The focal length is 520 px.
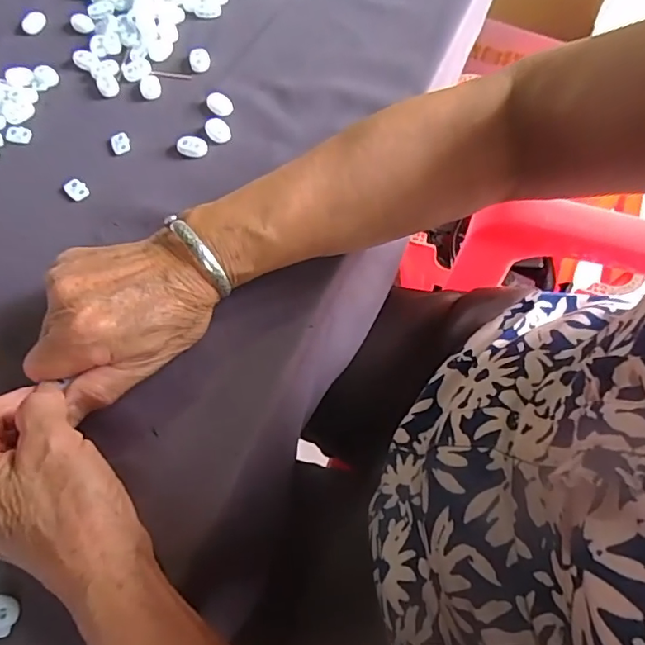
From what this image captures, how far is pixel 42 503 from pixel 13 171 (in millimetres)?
286

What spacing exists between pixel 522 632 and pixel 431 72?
402 millimetres

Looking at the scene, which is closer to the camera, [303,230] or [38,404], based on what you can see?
[38,404]

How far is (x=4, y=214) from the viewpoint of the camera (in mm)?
380

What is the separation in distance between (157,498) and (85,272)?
0.127 m

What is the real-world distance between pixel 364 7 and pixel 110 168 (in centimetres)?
26.4

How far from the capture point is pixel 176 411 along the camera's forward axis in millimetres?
304

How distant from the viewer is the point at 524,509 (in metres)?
0.249

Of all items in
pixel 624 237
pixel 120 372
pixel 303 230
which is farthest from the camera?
pixel 624 237

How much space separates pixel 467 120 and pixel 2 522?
0.309m

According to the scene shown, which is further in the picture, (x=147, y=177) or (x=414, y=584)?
(x=147, y=177)

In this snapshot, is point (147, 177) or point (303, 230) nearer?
point (303, 230)

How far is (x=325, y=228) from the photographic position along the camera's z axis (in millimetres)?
320

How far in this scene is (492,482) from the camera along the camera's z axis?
26.4 cm

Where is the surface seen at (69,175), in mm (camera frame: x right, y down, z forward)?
(-185, -106, 392)

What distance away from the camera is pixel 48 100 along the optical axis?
1.430 ft

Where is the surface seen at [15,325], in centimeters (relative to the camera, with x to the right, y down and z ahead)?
(-19.5, 0.3, 33.3)

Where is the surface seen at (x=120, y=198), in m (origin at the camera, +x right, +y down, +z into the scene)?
(-0.146, -0.088, 0.385)

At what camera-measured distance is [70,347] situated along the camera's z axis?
0.268 meters

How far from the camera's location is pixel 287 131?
410mm

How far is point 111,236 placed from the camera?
371 millimetres

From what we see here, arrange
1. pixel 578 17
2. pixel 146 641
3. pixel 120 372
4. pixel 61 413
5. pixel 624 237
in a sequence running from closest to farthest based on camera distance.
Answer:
pixel 146 641, pixel 61 413, pixel 120 372, pixel 624 237, pixel 578 17

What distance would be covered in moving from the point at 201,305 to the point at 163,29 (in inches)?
11.54
